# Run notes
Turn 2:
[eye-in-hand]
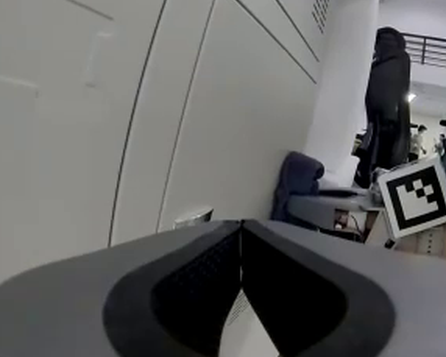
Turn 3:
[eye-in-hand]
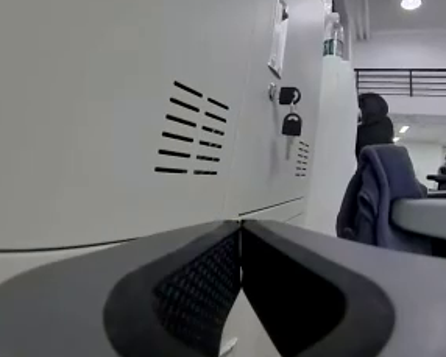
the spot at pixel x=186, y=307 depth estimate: 8.4 centimetres.
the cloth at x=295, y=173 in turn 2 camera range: 30.2 centimetres.
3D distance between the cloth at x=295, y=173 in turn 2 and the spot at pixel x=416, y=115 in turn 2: 660.1 centimetres.
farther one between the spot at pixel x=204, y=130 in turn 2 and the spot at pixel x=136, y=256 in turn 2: The spot at pixel x=204, y=130 in turn 2.
